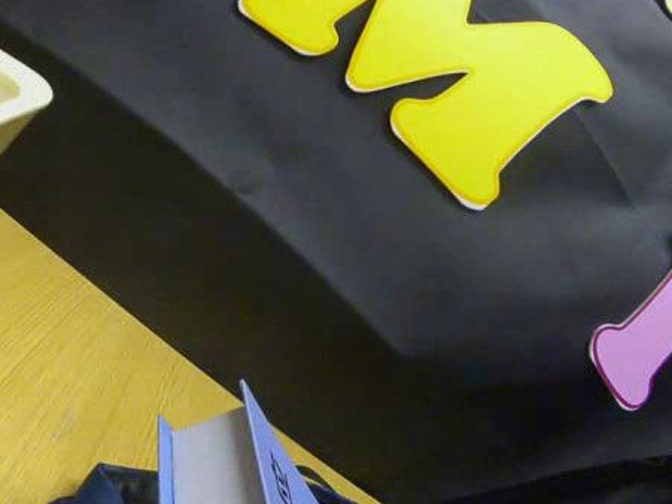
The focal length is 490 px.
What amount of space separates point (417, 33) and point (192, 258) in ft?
1.169

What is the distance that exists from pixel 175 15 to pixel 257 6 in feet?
0.263

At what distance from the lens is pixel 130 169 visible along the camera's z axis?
1.370 ft

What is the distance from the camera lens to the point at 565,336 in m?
0.496

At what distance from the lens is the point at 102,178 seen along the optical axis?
41.4cm

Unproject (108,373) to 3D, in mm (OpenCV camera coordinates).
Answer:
(-187, 109, 344)

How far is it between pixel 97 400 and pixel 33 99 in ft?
0.816

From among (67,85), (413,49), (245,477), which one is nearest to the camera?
(245,477)

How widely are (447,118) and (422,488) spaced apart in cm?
50.2

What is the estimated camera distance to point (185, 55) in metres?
0.412

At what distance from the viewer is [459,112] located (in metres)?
0.466

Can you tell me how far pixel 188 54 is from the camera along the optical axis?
41.3 cm

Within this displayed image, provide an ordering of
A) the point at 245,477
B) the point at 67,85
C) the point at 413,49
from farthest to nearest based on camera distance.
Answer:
1. the point at 413,49
2. the point at 67,85
3. the point at 245,477

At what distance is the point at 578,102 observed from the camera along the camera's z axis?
0.477m

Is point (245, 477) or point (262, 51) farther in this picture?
point (262, 51)

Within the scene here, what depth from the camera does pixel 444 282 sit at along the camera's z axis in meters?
0.488

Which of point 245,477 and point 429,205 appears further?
point 429,205

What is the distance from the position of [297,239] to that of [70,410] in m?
0.273

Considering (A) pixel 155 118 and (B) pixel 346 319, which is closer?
(A) pixel 155 118

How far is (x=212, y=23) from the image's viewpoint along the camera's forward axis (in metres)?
0.412

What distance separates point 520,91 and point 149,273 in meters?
0.453

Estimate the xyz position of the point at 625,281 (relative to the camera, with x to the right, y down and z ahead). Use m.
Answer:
(0.354, 0.016, 0.500)

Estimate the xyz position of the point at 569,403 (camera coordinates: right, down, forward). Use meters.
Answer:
(0.294, 0.186, 0.499)
